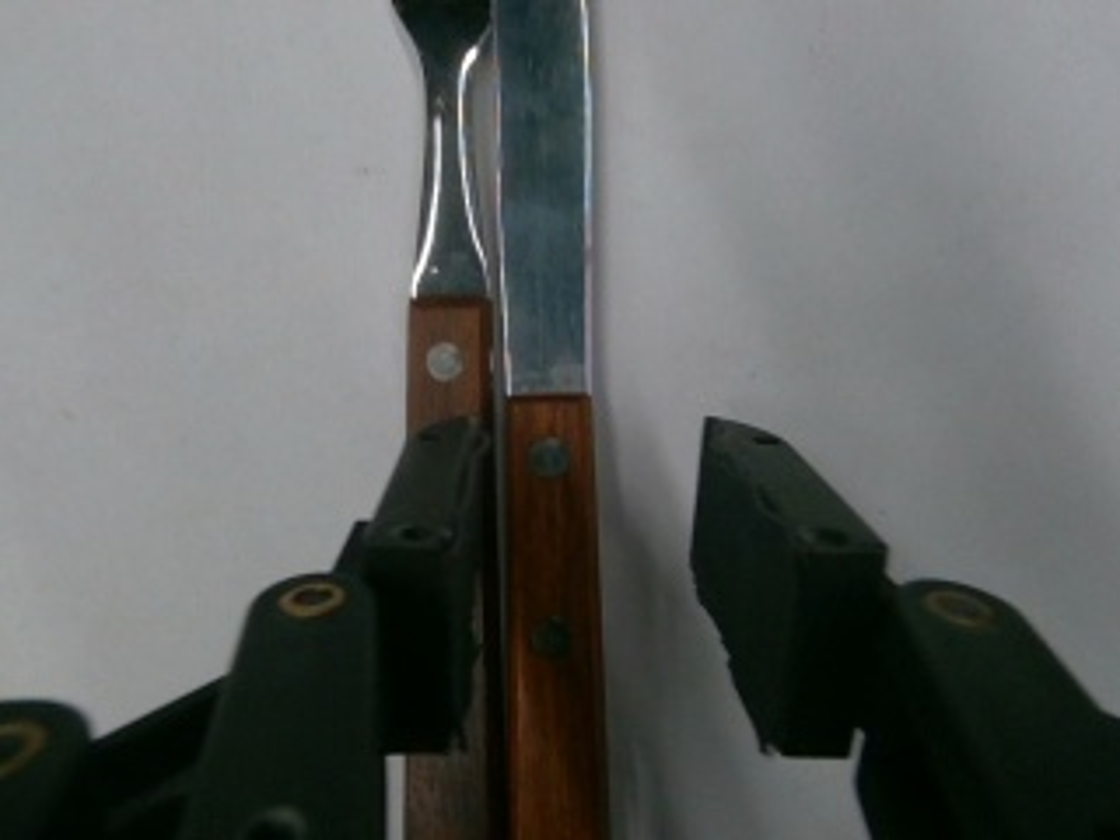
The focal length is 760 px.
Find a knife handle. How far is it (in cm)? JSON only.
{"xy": [558, 733], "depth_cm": 9.3}
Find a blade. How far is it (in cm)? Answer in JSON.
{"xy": [554, 218], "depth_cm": 12.0}
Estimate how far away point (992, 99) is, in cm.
11.7
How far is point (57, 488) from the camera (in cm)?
13.0
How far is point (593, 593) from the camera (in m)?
0.095
